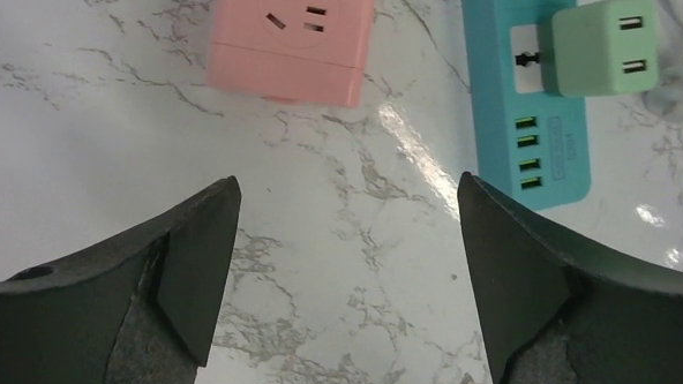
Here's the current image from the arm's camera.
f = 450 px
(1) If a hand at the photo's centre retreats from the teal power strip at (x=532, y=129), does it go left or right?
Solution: left
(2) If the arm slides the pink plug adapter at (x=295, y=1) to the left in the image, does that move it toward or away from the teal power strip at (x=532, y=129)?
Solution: away from
